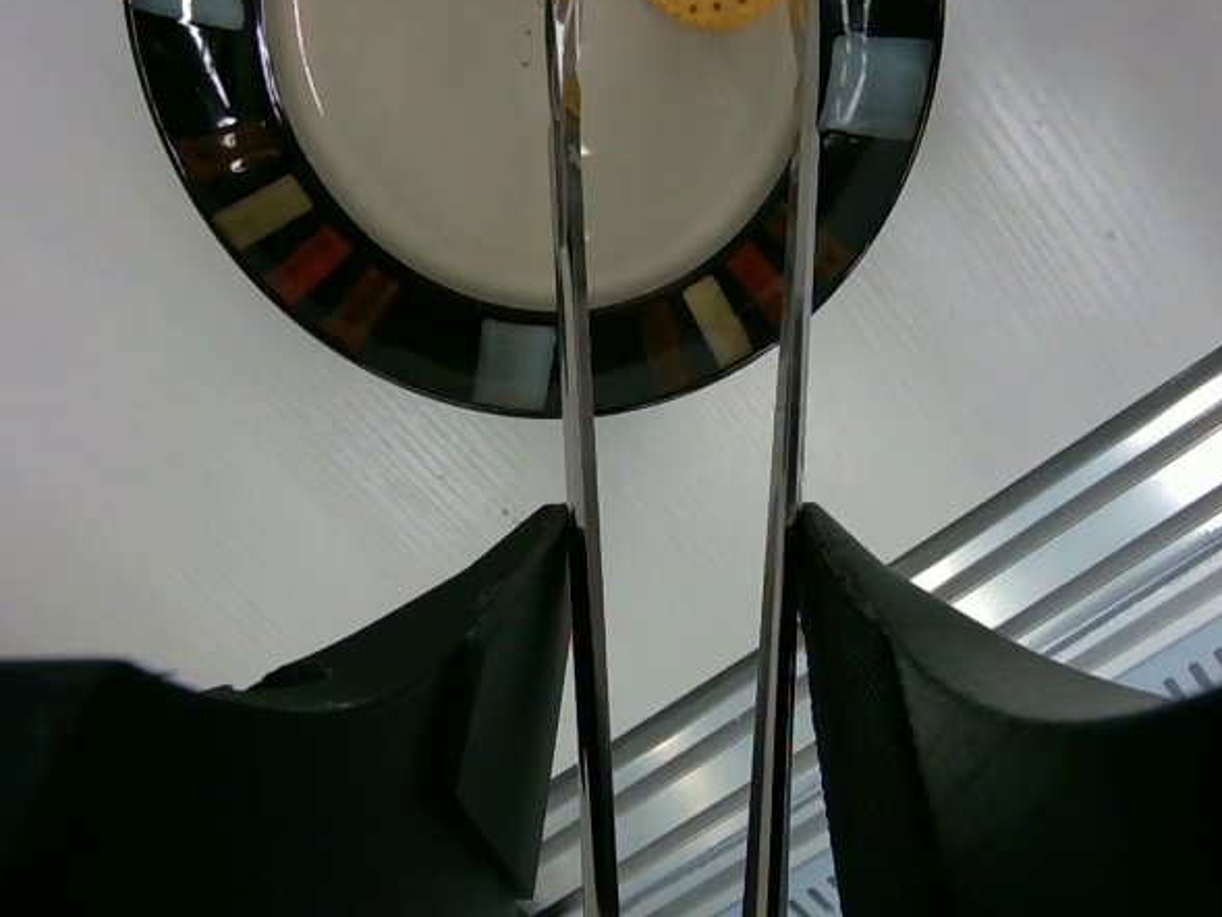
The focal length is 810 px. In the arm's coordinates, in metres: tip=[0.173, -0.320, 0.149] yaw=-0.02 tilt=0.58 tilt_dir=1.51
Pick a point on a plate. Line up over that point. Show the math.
Plate: at (343, 71)
Going straight down, the gripper lands at: (673, 379)
Offset right in the picture: about -0.097 m
Offset up in the picture: about 0.092 m
Picture right, in the arm's axes = (cos(yaw), sin(yaw)) = (cos(-0.02), sin(-0.02)) = (1.000, -0.020)
Picture up, in the arm's axes = (-sin(yaw), cos(yaw)) = (0.020, 1.000)
Move = offset right * picture right + offset up * picture up = -0.097 * (1.000, -0.020) + 0.092 * (0.020, 1.000) = (-0.095, 0.094) m
New position = tip + move = (0.173, -0.320) + (-0.095, 0.094) = (0.078, -0.226) m
Length of the move = sqrt((-0.095)^2 + 0.094^2) = 0.134 m
Already lined up (within 0.02 m)? 0.134 >= 0.02, so no
